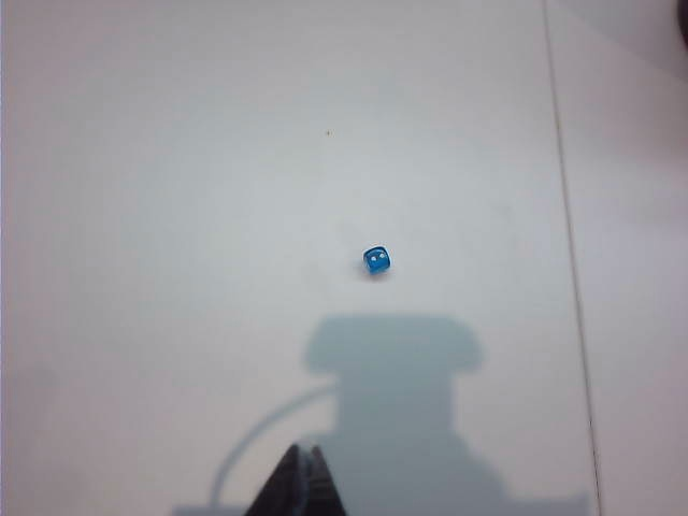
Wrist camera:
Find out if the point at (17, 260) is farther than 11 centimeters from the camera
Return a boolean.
true

